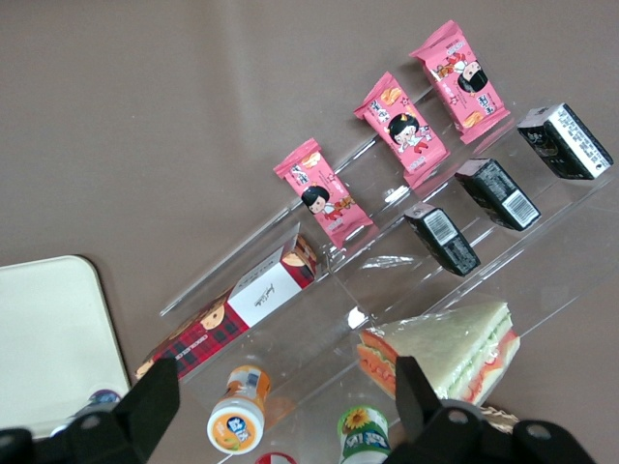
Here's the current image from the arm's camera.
distance from camera to the sandwich near (445, 350) (centimeters): 29.3
pixel (209, 146) range from camera (centimeters): 48.9
pixel (195, 325) depth from viewpoint (centimeters): 41.5
